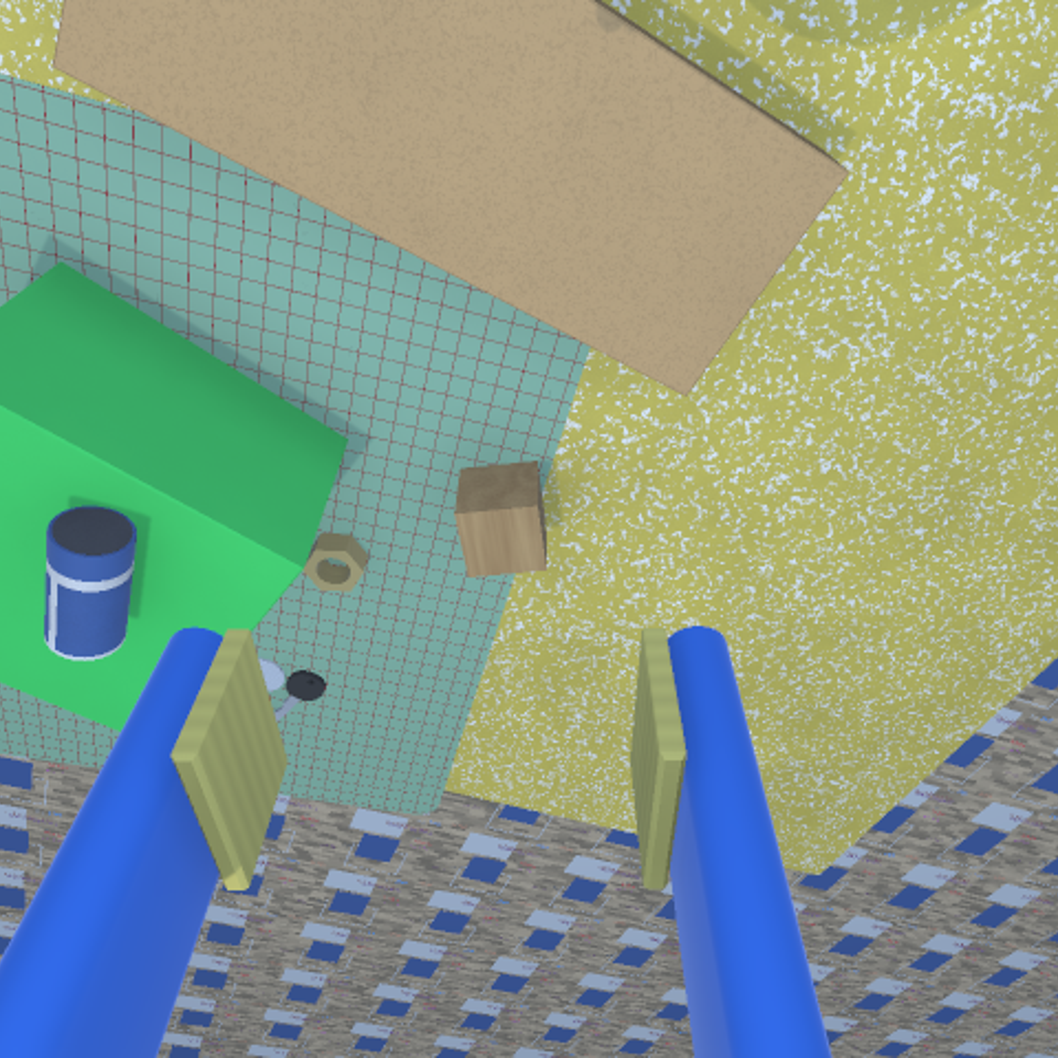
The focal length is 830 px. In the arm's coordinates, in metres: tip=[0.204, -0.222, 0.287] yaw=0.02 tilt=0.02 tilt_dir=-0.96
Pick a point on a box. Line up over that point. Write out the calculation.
Box: at (490, 148)
Going straight down, the gripper lands at: (507, 163)
Error right in the picture ≈ -0.006 m
Error up in the picture ≈ 0.004 m
Picture right, in the arm's axes = (cos(yaw), sin(yaw)) = (cos(0.02), sin(0.02)) = (1.000, 0.020)
Picture up, in the arm's axes = (-sin(yaw), cos(yaw)) = (-0.020, 1.000)
Move = error right × picture right + error up × picture up = -0.006 × (1.000, 0.020) + 0.004 × (-0.020, 1.000) = (-0.006, 0.004) m
Target = tip + move = (0.204, -0.222) + (-0.006, 0.004) = (0.198, -0.218) m
Distance to move = √((-0.006)² + 0.004²) = 0.007 m
Lined up before moving (within 0.02 m)? 0.007 < 0.02, so yes
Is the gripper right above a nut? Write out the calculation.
Nut: at (342, 552)
Going straight down, the gripper lands at: (507, 163)
Error right in the picture ≈ -0.085 m
Error up in the picture ≈ -0.179 m
Picture right, in the arm's axes = (cos(yaw), sin(yaw)) = (cos(0.02), sin(0.02)) = (1.000, 0.020)
Picture up, in the arm's axes = (-sin(yaw), cos(yaw)) = (-0.020, 1.000)
Move = error right × picture right + error up × picture up = -0.085 × (1.000, 0.020) + (-0.179) × (-0.020, 1.000) = (-0.081, -0.181) m
Target = tip + move = (0.204, -0.222) + (-0.081, -0.181) = (0.123, -0.403) m
Distance to move = √((-0.081)² + (-0.181)²) = 0.198 m
Lined up (within 0.02 m)? 0.198 ≥ 0.02, so no
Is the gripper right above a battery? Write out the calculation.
Battery: at (89, 583)
Going straight down, the gripper lands at: (507, 163)
Error right in the picture ≈ -0.137 m
Error up in the picture ≈ -0.108 m
Picture right, in the arm's axes = (cos(yaw), sin(yaw)) = (cos(0.02), sin(0.02)) = (1.000, 0.020)
Picture up, in the arm's axes = (-sin(yaw), cos(yaw)) = (-0.020, 1.000)
Move = error right × picture right + error up × picture up = -0.137 × (1.000, 0.020) + (-0.108) × (-0.020, 1.000) = (-0.135, -0.111) m
Target = tip + move = (0.204, -0.222) + (-0.135, -0.111) = (0.069, -0.333) m
Distance to move = √((-0.135)² + (-0.111)²) = 0.175 m
Lined up (within 0.02 m)? 0.175 ≥ 0.02, so no
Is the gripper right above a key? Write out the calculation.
Key: at (300, 691)
Going straight down, the gripper lands at: (507, 163)
Error right in the picture ≈ -0.126 m
Error up in the picture ≈ -0.288 m
Picture right, in the arm's axes = (cos(yaw), sin(yaw)) = (cos(0.02), sin(0.02)) = (1.000, 0.020)
Picture up, in the arm's axes = (-sin(yaw), cos(yaw)) = (-0.020, 1.000)
Move = error right × picture right + error up × picture up = -0.126 × (1.000, 0.020) + (-0.288) × (-0.020, 1.000) = (-0.120, -0.291) m
Target = tip + move = (0.204, -0.222) + (-0.120, -0.291) = (0.084, -0.513) m
Distance to move = √((-0.120)² + (-0.291)²) = 0.315 m
Lined up (within 0.02 m)? 0.315 ≥ 0.02, so no
